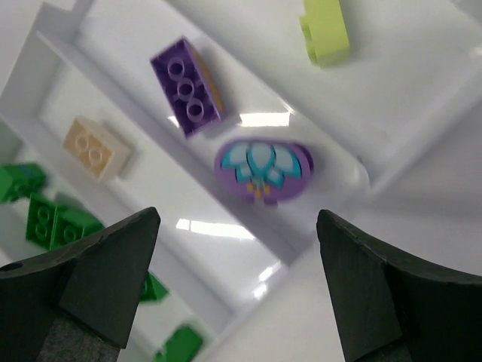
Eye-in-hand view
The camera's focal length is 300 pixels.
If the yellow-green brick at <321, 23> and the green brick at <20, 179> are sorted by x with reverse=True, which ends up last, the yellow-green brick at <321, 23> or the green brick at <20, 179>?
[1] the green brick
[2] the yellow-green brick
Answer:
1
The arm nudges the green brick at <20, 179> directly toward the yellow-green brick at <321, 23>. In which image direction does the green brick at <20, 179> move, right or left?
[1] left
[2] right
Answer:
2
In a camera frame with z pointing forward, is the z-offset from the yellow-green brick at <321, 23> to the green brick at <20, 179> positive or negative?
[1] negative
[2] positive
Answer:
2
